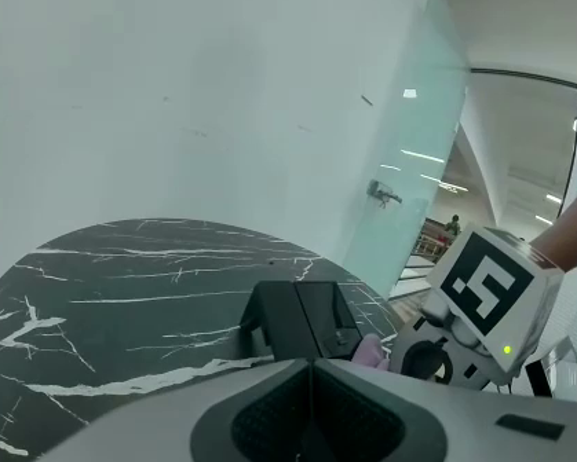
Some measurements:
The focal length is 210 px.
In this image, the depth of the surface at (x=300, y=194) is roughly 0.888 m.
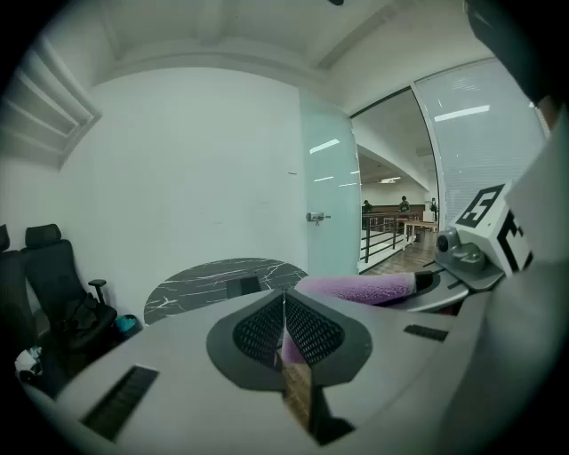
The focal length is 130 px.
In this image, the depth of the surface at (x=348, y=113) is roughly 1.431 m.
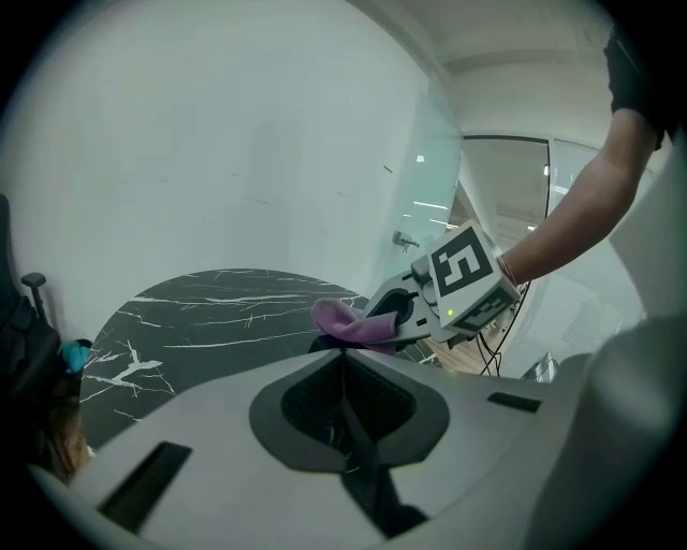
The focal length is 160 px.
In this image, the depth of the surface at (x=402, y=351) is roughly 0.376 m.
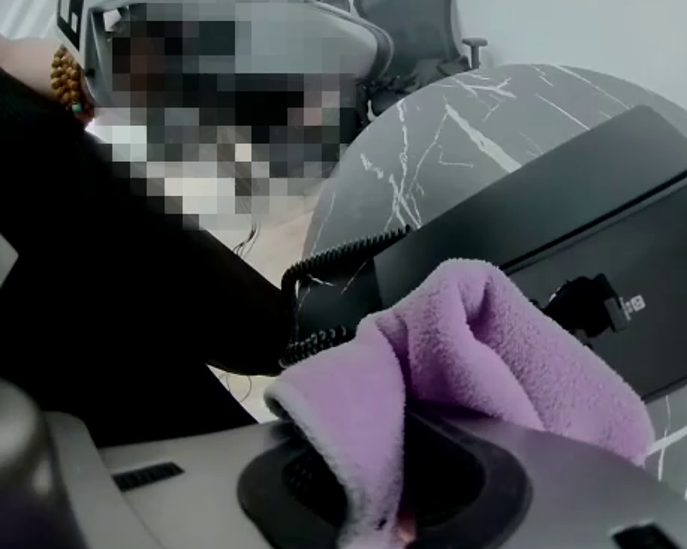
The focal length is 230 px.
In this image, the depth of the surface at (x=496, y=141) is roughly 0.193 m.
